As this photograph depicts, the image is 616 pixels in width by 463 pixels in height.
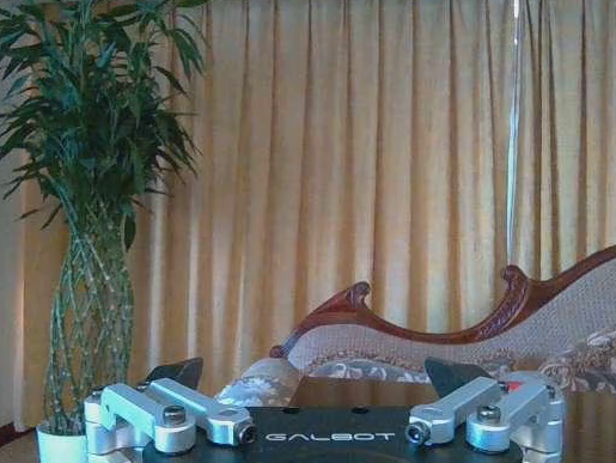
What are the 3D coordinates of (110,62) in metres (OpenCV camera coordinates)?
(-0.702, -0.599, 1.672)

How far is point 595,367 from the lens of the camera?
1.43m

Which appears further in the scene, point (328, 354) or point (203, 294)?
point (203, 294)

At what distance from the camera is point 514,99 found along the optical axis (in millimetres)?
2277

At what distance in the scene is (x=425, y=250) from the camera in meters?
2.28

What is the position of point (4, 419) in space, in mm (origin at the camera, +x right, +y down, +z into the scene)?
(-1547, 956, 2271)

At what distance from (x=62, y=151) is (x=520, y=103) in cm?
199.9

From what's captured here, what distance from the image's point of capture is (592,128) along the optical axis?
7.434 feet

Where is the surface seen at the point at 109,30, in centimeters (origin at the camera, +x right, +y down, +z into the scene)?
(-73.3, -74.1, 174.0)

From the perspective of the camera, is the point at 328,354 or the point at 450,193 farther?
the point at 450,193

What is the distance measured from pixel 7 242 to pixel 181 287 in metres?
0.92

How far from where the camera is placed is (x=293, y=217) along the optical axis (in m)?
2.33

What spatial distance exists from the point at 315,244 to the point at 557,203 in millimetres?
1158

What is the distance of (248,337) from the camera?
2326mm

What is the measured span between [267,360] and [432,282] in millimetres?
950

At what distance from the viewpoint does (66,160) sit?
1628mm

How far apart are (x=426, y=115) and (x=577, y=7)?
865 millimetres

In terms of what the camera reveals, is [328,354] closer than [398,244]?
Yes

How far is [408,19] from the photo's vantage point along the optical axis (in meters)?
2.36

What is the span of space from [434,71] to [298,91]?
666 millimetres

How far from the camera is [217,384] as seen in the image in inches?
90.29
